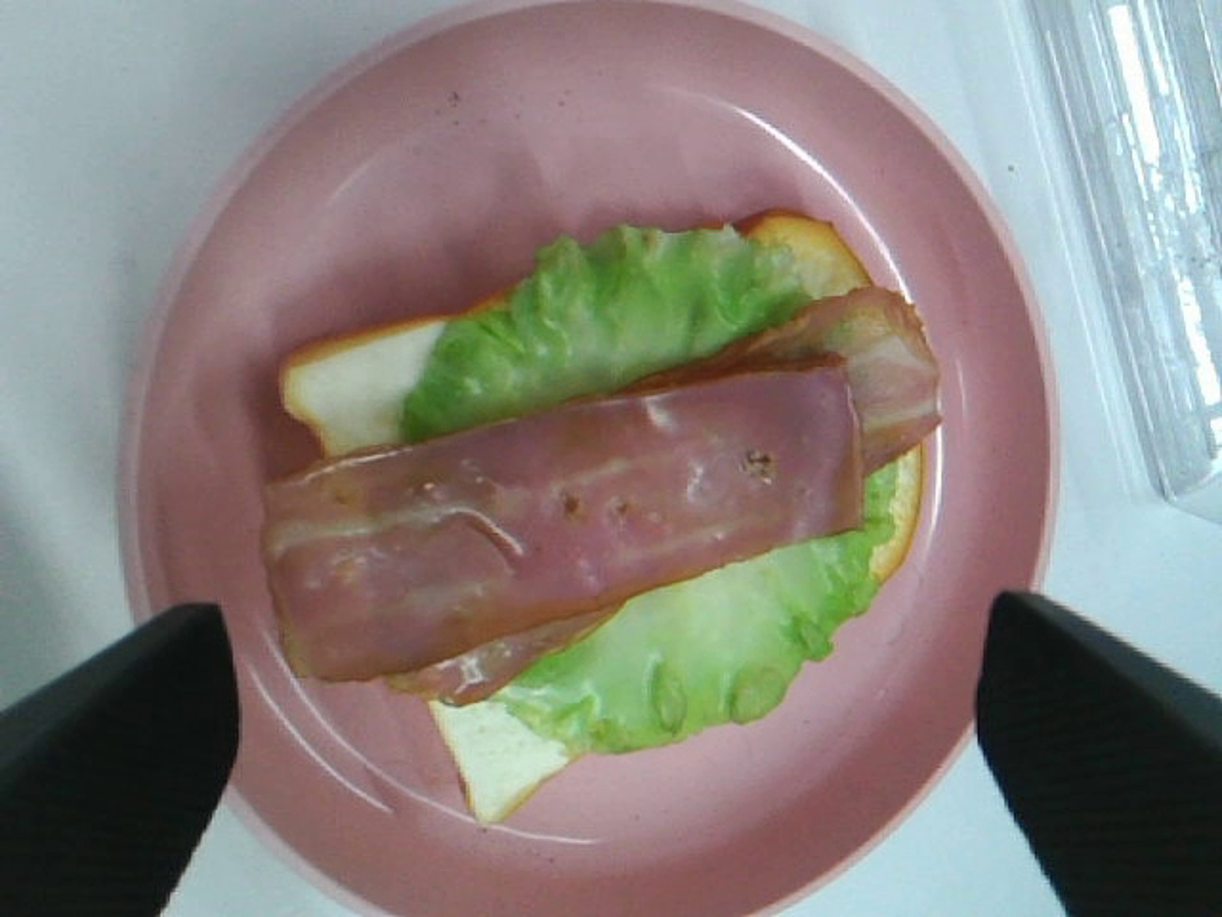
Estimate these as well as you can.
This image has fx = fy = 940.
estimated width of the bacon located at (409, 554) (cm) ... 4
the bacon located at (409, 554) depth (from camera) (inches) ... 7
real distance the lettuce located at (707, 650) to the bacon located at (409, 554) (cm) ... 7
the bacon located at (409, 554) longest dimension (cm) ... 13
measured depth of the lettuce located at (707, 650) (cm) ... 21
